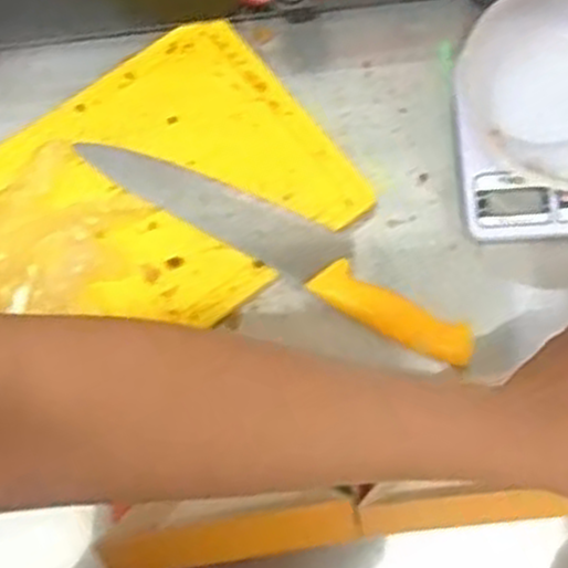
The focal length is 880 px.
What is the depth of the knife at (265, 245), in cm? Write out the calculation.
Opposite edges: (82, 142), (469, 362)
Real span across the view ≈ 35.9 cm
Span in the image = √((469 − 82)² + (362 − 142)²) = 445 px
Depth = focal length × real span / span in the image = 880 × 35.9 / 445 = 71.0 cm
